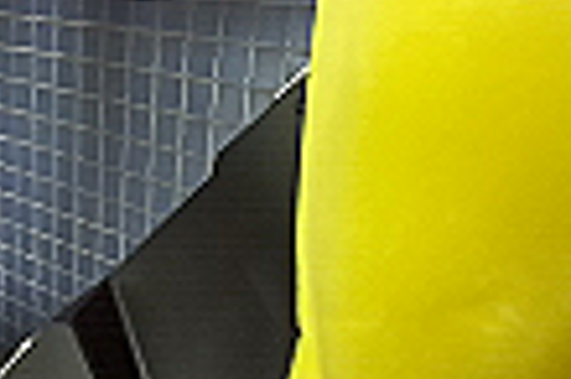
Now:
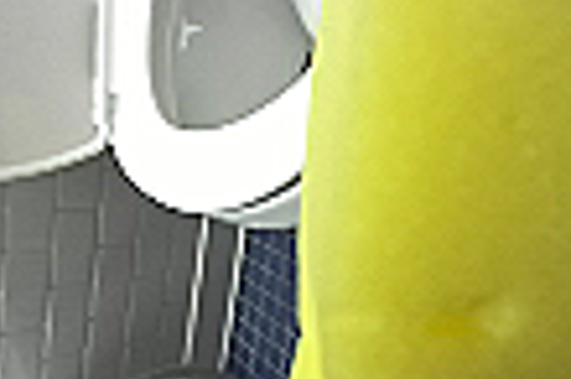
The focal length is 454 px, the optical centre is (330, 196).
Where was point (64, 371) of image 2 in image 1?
out of view
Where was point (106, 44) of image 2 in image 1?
out of view
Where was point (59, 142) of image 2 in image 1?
out of view
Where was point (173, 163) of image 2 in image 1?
out of view
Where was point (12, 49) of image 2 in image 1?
out of view
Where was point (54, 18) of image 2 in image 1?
out of view
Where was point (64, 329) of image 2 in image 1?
out of view
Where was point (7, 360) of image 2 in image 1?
out of view
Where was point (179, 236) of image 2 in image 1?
out of view
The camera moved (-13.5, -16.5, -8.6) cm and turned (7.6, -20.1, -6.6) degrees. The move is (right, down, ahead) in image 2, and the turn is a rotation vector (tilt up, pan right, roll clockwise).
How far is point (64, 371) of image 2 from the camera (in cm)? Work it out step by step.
Same point in image 1: out of view, so can't triangulate
Estimated depth ~ 93.1 cm
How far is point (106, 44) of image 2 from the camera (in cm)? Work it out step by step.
Same point in image 1: out of view, so can't triangulate
Estimated depth ~ 56.0 cm
